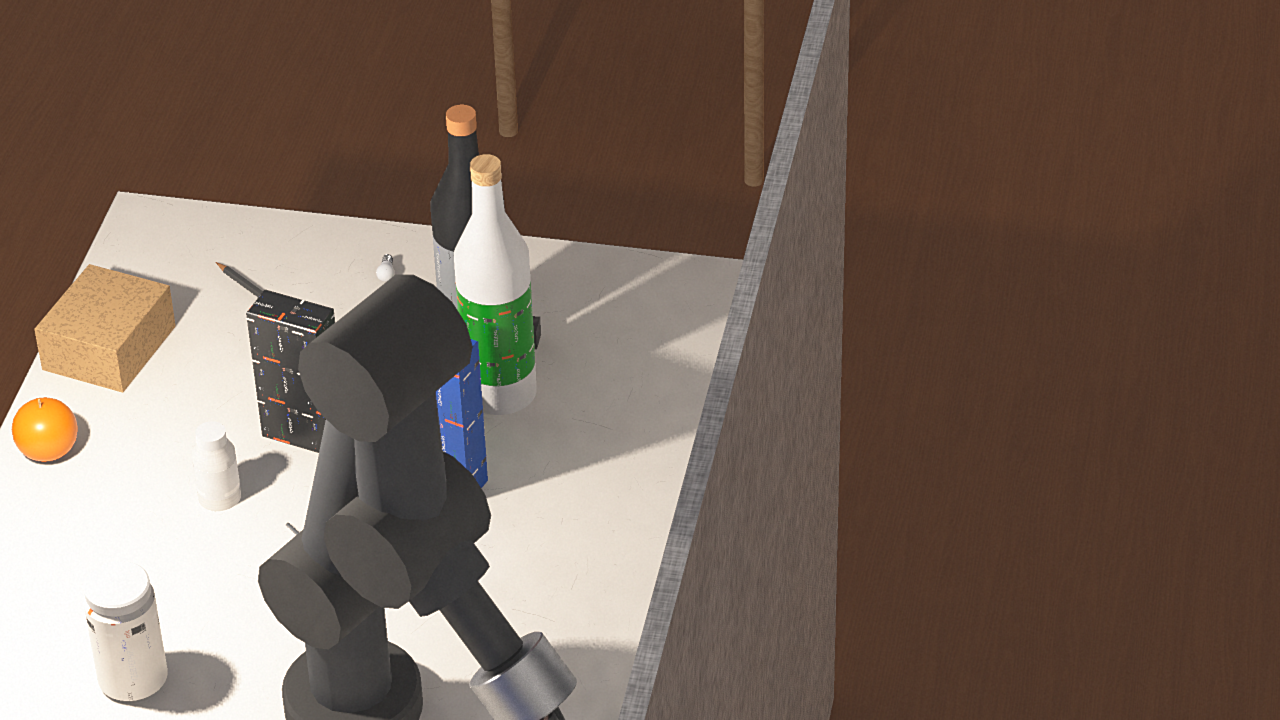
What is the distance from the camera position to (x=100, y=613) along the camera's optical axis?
10.384 feet

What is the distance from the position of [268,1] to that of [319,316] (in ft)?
6.47

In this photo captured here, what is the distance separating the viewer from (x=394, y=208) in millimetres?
4896

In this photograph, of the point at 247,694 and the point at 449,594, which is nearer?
the point at 449,594

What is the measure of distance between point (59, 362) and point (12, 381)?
1.08m

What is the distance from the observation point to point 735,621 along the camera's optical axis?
3.12 meters

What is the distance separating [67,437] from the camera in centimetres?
347.0

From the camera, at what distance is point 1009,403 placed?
455.6 cm

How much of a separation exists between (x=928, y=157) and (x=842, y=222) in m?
1.34

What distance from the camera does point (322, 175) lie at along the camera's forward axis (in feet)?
16.26

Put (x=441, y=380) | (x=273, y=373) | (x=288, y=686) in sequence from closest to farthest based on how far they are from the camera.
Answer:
(x=441, y=380) < (x=288, y=686) < (x=273, y=373)

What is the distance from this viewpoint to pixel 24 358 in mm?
4668

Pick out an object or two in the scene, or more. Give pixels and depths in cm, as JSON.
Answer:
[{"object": "bulb", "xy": [385, 268], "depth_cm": 368.8}, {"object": "box", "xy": [278, 366], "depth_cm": 343.7}]

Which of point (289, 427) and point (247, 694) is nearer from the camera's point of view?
point (247, 694)

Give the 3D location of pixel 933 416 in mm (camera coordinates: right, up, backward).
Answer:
(391, -75, -4540)

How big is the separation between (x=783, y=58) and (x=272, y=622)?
2044 millimetres

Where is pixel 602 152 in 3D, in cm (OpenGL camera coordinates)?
(-5.5, 30.3, -498.3)

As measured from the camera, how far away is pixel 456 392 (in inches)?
131.44
